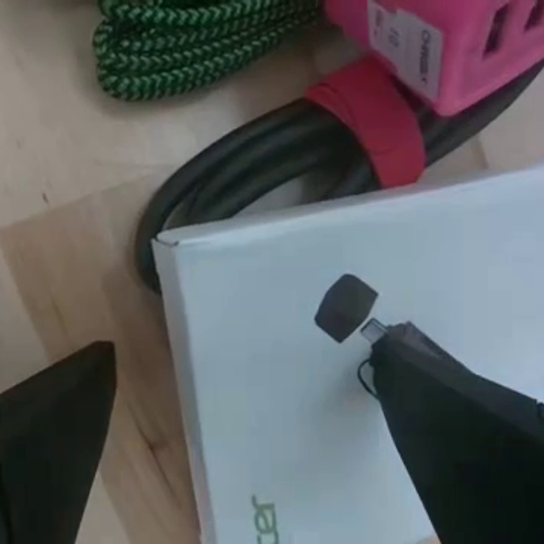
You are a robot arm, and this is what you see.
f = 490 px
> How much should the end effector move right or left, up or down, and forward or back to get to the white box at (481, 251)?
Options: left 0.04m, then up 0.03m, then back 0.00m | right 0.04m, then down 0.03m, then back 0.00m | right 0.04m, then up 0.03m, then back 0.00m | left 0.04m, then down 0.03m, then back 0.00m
right 0.04m, then up 0.03m, then back 0.00m
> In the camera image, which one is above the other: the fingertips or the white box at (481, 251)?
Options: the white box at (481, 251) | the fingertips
the white box at (481, 251)
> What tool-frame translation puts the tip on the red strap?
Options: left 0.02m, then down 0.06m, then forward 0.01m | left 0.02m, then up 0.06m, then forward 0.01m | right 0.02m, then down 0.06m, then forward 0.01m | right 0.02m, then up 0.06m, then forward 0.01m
right 0.02m, then up 0.06m, then forward 0.01m
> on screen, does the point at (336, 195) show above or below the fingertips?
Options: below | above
above
